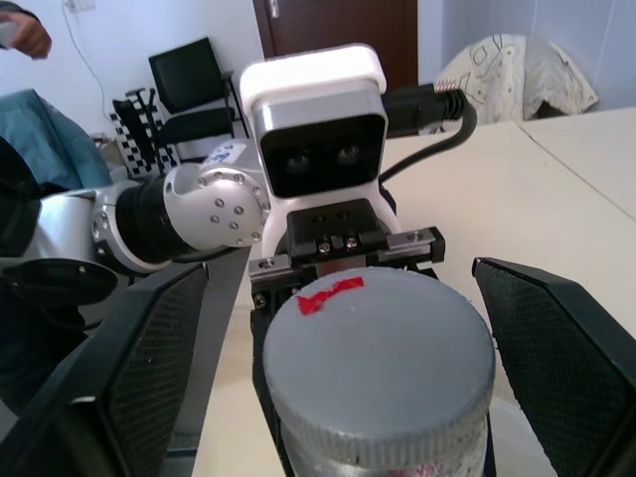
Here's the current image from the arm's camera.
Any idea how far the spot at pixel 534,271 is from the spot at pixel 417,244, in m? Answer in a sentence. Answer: The Euclidean distance from the spot at pixel 534,271 to the spot at pixel 417,244 measures 0.067 m.
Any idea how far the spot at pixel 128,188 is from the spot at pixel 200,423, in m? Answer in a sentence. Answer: The Euclidean distance from the spot at pixel 128,188 to the spot at pixel 200,423 measures 0.174 m.
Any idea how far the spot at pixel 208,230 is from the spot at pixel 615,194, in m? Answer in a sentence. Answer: The Euclidean distance from the spot at pixel 208,230 to the spot at pixel 615,194 measures 0.441 m.
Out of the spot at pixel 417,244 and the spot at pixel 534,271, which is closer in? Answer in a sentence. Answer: Between the spot at pixel 417,244 and the spot at pixel 534,271, the one closer to the camera is the spot at pixel 534,271.
